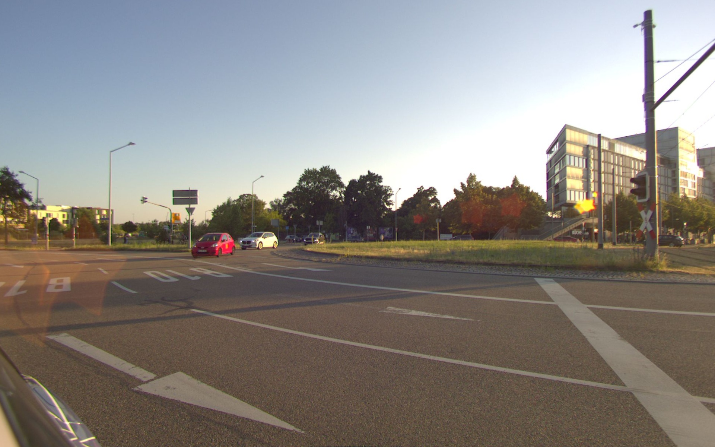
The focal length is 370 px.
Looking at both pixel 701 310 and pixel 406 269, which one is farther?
pixel 406 269

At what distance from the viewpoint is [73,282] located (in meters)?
11.5

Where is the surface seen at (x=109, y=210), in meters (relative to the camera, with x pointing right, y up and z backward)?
(-24.25, 1.16, -37.19)

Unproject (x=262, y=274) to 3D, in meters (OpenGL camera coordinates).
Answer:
(-3.03, -1.73, -12.62)

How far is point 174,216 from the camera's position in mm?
52998

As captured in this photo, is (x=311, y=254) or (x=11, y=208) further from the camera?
(x=11, y=208)

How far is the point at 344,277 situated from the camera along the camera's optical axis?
11.6 m

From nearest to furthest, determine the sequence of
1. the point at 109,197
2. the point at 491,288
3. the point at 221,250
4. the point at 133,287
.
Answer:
1. the point at 491,288
2. the point at 133,287
3. the point at 221,250
4. the point at 109,197

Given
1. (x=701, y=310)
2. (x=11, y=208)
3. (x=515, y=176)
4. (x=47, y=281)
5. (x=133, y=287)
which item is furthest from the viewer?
(x=515, y=176)

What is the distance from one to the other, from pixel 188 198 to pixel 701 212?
86887 mm

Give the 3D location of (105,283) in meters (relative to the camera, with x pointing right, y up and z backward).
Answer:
(-7.22, -1.74, -10.88)

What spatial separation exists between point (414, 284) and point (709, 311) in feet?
18.8

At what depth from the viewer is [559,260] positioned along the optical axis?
14.0 meters

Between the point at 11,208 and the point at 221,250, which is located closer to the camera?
the point at 221,250

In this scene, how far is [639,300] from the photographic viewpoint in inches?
295

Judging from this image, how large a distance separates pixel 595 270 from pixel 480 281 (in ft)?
15.5

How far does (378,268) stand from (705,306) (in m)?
9.32

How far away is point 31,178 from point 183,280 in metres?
58.5

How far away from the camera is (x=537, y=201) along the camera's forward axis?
6943cm

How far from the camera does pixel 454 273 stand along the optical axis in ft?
40.3

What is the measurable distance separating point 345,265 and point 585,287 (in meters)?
9.01

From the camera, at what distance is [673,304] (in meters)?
7.08

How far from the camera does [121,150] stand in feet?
122
